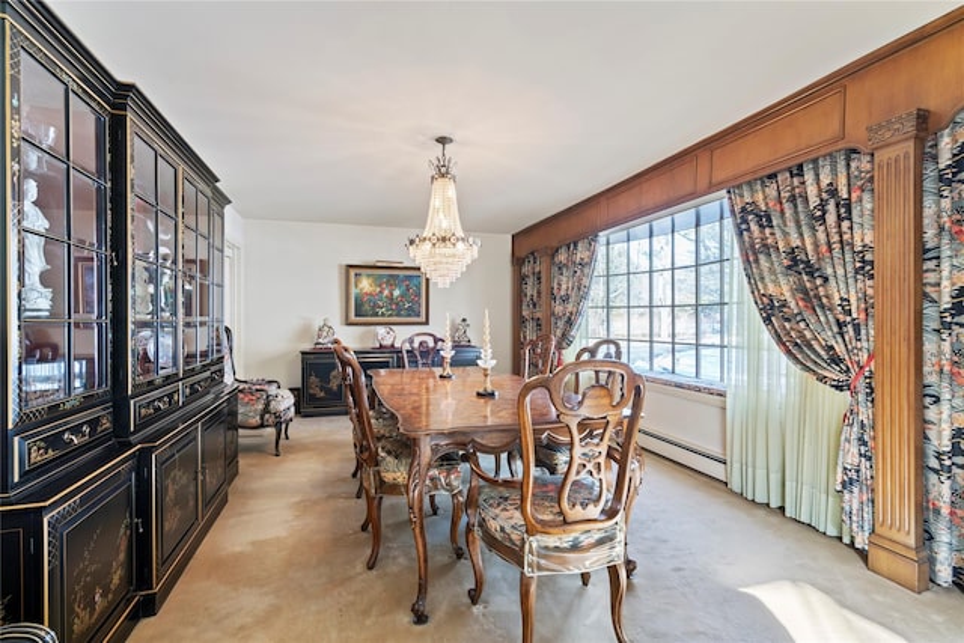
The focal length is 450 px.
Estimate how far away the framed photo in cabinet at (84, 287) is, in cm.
172.3
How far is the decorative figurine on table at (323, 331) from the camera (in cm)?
587.5
